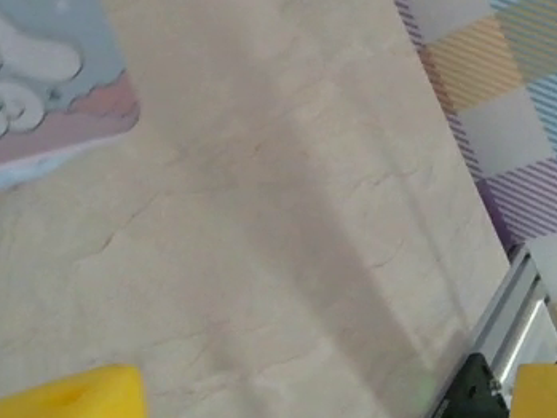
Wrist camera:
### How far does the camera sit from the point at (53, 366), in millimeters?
Its depth is about 301mm.

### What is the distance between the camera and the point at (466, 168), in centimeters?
The depth is 67.8cm.

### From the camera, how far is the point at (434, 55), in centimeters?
71.9cm, roughly.

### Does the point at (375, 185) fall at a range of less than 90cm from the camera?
Yes.

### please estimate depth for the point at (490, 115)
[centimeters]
It's about 70.8cm away.

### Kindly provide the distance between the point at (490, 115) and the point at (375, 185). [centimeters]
Around 25.2cm, point to point.

